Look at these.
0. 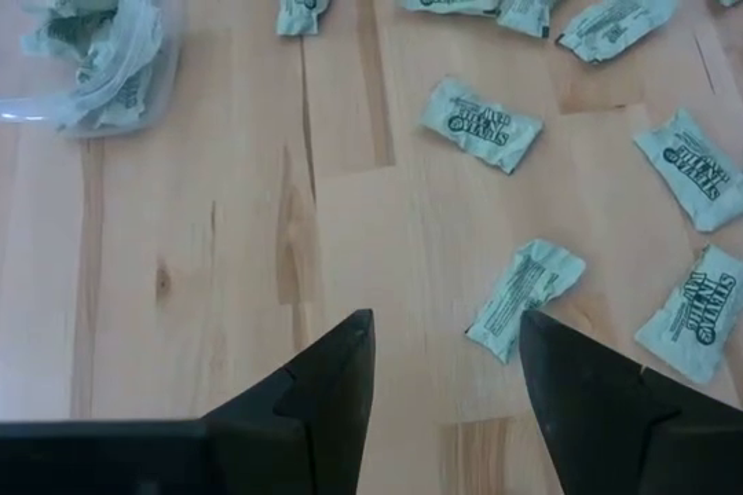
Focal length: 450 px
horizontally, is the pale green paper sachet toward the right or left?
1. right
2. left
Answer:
1
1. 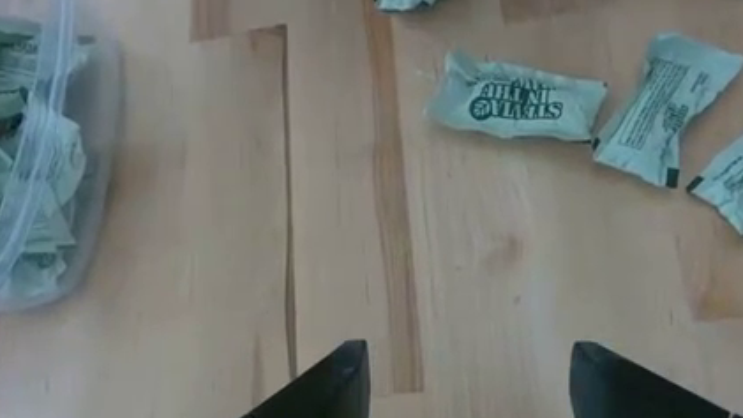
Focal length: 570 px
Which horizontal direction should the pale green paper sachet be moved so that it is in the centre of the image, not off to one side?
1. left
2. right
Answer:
1
